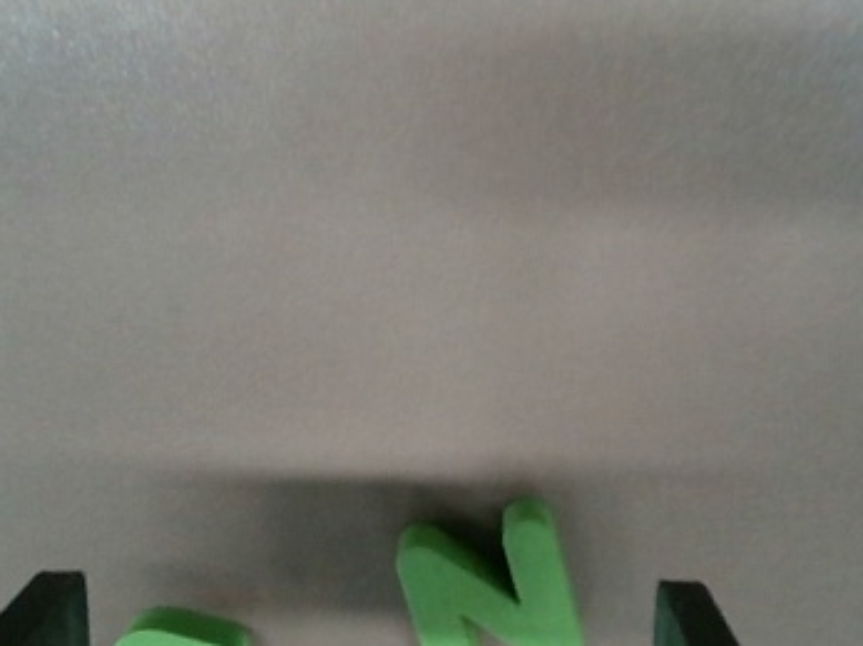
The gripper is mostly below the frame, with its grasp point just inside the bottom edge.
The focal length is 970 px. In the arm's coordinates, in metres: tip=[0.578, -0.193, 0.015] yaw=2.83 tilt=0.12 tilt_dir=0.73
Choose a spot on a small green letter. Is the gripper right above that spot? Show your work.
Small green letter: pixel (456, 592)
Where the gripper would land: (386, 559)
Offset right in the image ~ 0.013 m
Offset up in the image ~ -0.002 m
Image right, in the arm's axes = (cos(yaw), sin(yaw)) = (cos(2.83), sin(2.83)) = (-0.952, 0.307)
Image up, in the arm's axes = (-sin(yaw), cos(yaw)) = (-0.307, -0.952)
Move = offset right * image right + offset up * image up = 0.013 * (-0.952, 0.307) + (-0.002) * (-0.307, -0.952) = (-0.012, 0.006) m
Target = tip + move = (0.578, -0.193) + (-0.012, 0.006) = (0.566, -0.187) m
Length of the move = sqrt((-0.012)**2 + 0.006**2) = 0.013 m
Lined up (within 0.02 m)? 0.013 < 0.02, so yes
